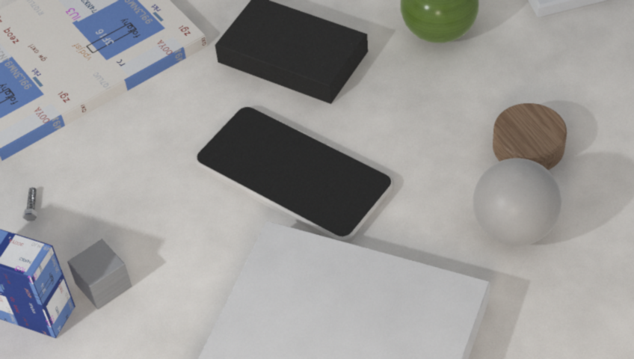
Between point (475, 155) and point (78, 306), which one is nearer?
point (78, 306)

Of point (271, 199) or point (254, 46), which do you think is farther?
point (254, 46)

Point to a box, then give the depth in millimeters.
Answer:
[292,48], 1031 millimeters

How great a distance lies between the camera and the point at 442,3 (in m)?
1.01

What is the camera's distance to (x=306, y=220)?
94.2 centimetres

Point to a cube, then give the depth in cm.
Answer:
[99,274], 89.8 cm

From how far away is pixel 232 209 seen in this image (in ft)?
3.16

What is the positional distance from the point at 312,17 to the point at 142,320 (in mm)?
295

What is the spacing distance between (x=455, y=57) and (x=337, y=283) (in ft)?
0.82

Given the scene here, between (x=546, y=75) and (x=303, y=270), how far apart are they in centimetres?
27.2

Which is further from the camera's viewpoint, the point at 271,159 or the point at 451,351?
the point at 271,159

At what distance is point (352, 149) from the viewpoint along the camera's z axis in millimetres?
992

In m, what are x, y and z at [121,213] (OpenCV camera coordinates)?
(-0.145, 0.025, 0.966)

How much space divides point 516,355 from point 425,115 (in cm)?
22.2

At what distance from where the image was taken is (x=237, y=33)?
3.431ft

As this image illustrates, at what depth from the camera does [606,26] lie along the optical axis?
41.57 inches

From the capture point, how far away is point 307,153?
38.61 inches

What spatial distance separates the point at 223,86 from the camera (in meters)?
1.04

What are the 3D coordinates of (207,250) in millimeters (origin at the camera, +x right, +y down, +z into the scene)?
(-79, 51, 941)
